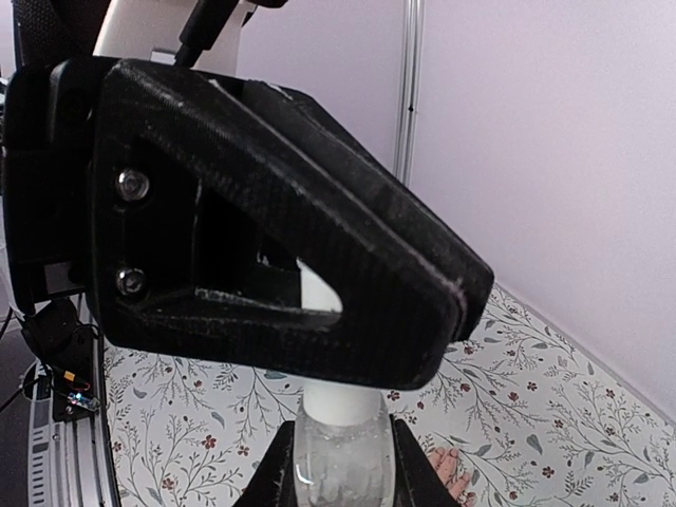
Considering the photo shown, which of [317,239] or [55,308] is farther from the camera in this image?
[55,308]

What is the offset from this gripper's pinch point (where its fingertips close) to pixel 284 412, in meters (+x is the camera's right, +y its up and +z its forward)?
(-0.072, -0.157, 0.338)

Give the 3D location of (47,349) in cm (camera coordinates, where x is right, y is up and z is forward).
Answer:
(-39.2, -13.1, 36.0)

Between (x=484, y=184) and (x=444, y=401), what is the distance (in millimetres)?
432

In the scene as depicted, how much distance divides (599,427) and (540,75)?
56.2 centimetres

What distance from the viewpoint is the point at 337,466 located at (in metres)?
0.059

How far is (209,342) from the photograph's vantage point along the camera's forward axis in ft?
0.222

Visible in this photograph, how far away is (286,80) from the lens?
631mm

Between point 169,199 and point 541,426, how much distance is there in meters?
0.518

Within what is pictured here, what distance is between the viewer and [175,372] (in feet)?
1.553

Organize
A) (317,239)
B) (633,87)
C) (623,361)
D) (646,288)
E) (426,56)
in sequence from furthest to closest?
(426,56), (623,361), (646,288), (633,87), (317,239)

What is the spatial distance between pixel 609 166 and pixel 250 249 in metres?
0.573

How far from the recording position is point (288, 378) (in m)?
0.479

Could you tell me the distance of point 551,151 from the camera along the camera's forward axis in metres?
0.520

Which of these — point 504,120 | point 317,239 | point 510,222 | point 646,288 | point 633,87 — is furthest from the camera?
point 510,222

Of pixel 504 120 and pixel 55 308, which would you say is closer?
pixel 55 308

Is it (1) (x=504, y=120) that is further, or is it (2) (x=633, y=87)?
(1) (x=504, y=120)

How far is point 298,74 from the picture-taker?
637mm

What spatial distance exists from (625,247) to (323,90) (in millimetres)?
624

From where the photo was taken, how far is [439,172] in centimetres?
77.4

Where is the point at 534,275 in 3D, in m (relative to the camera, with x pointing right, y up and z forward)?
(0.368, -0.045, 0.609)

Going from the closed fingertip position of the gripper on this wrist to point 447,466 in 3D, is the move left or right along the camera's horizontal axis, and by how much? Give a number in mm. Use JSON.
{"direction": "right", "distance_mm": 121}

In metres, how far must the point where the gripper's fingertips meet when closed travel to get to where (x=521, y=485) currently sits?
0.394

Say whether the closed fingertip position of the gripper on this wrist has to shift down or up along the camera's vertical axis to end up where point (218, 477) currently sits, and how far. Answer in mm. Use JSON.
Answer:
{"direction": "down", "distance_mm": 210}

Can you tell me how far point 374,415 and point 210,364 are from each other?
1.601ft

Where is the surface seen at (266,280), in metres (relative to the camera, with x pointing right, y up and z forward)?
(-0.018, -0.007, 0.088)

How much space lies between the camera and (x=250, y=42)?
0.559m
